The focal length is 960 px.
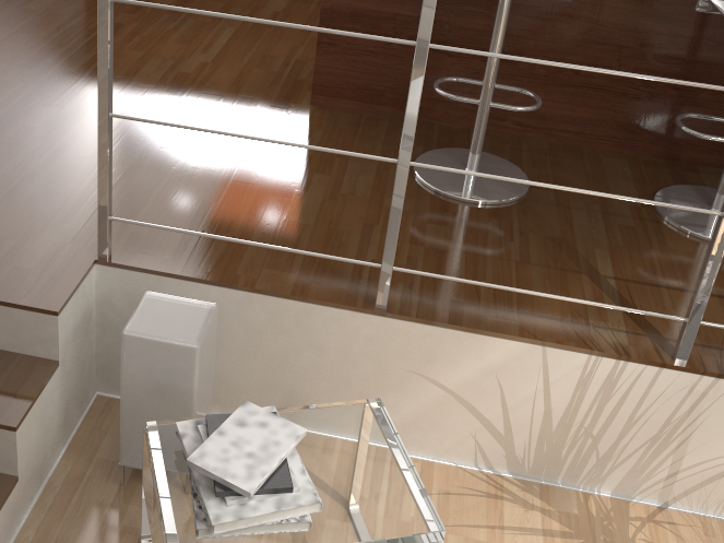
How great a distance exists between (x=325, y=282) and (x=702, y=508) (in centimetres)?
117

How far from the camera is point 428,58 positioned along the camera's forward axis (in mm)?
3449

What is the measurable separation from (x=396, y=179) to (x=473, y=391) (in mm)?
639

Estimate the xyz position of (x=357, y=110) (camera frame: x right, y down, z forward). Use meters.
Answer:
(-0.02, -0.61, 3.59)

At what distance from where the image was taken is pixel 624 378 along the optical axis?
8.26 feet

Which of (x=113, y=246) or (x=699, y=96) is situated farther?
(x=699, y=96)

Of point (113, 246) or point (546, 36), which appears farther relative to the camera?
point (546, 36)

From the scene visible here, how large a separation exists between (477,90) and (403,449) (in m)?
1.73

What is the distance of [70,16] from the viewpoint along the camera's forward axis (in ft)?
13.5

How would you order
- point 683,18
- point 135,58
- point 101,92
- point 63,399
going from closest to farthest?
1. point 101,92
2. point 63,399
3. point 683,18
4. point 135,58

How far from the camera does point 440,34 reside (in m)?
3.40

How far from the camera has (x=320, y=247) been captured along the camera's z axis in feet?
8.96

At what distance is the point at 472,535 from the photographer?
99.6 inches

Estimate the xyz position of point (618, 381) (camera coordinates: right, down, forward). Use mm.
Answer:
(646, 273, 2527)

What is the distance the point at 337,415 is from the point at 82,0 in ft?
9.60

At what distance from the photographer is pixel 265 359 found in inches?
104

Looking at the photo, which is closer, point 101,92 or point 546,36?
point 101,92

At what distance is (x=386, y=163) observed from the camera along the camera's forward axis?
10.7 feet

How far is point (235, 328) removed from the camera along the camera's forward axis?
2.59 meters

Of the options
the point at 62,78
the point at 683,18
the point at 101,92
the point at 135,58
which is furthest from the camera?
the point at 135,58

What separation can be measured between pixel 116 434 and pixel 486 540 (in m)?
1.01

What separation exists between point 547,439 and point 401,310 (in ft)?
1.75

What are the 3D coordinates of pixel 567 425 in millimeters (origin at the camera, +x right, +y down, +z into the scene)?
(534, 398, 2620)
